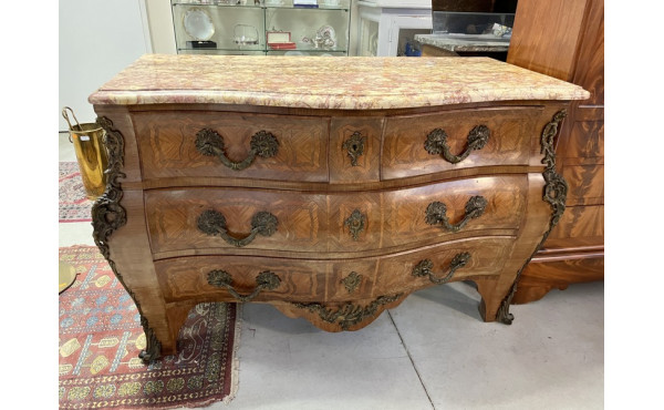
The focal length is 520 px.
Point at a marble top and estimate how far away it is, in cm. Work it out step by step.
Pixel: (328, 81)
Opposite edges: (102, 85), (589, 94)
Span in pixels = √((589 - 102)² + (94 - 85)²) = 487 px
Real span ≈ 124.9 cm
Depth = focal length × real span / span in pixels = 520 × 124.9 / 487 = 133.4 cm
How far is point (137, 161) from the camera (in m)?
1.27
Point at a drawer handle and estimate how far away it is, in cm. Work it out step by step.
Pixel: (217, 147)
Opposite edges: (196, 145), (277, 150)
Span in pixels = √((277 - 196)² + (150 - 145)²) = 81 px
Real span ≈ 19.8 cm
Depth = focal length × real span / span in pixels = 520 × 19.8 / 81 = 127.1 cm
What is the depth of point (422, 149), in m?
1.37
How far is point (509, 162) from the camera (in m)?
1.47
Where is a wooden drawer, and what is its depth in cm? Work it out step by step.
Pixel: (331, 218)
Opposite edges: (148, 225), (524, 208)
Span in pixels = √((524 - 148)² + (225 - 208)²) = 376 px
Real span ≈ 99.9 cm
Depth = focal length × real span / span in pixels = 520 × 99.9 / 376 = 138.2 cm
